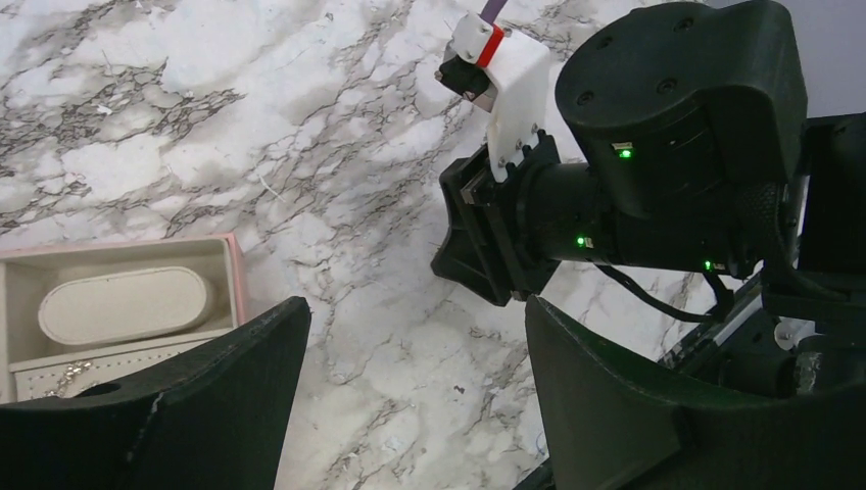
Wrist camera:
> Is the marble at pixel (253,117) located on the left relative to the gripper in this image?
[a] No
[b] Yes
b
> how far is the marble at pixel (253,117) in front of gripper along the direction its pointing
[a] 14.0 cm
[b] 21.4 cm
b
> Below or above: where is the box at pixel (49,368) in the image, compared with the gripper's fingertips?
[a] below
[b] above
a
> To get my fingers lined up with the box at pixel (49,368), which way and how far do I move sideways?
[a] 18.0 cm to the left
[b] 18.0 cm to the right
a
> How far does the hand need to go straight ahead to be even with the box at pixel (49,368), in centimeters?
1.2 cm.
